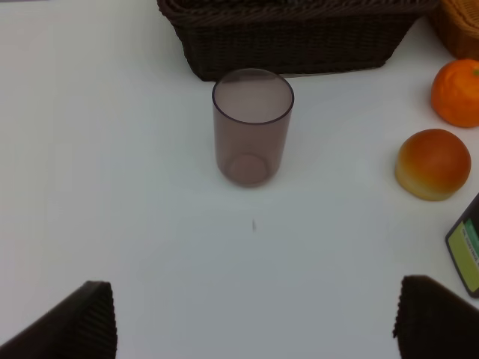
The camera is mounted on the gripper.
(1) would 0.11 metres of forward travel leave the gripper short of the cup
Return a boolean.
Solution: True
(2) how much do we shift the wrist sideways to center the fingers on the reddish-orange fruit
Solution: 0.218 metres to the right
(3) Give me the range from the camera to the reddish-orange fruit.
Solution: 0.470 metres
